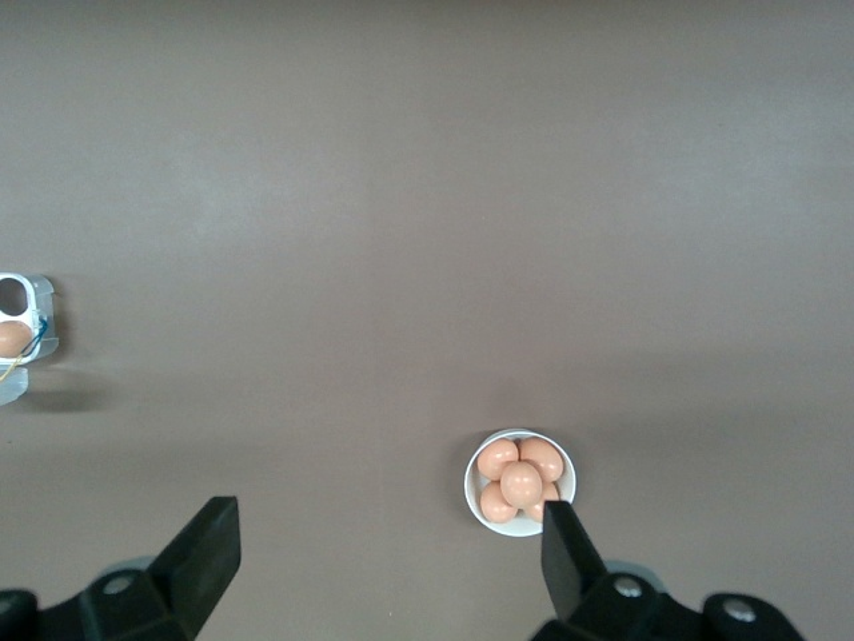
[request] Seen in this image, does the gripper lie left or right of the bowl at column 470, row 488?
1. right
2. left
[reply] 2
[request] The gripper stays where it is. In which sideways direction in the picture should the egg be moved to line up with it?
1. right
2. left
[reply] 2
